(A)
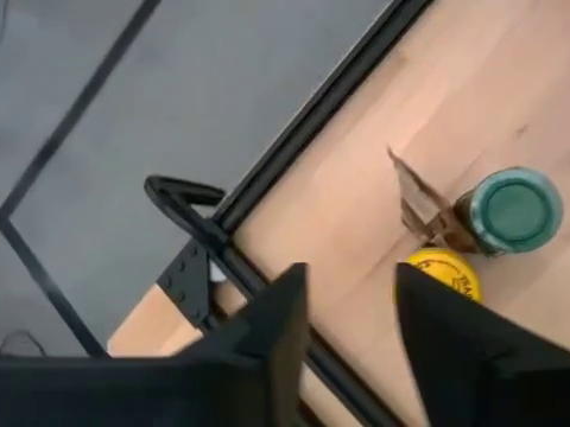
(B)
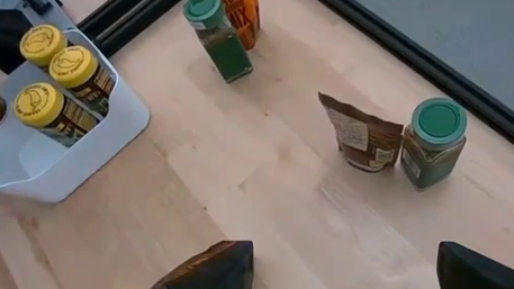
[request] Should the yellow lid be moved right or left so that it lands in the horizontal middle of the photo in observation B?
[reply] right
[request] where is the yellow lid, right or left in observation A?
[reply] right
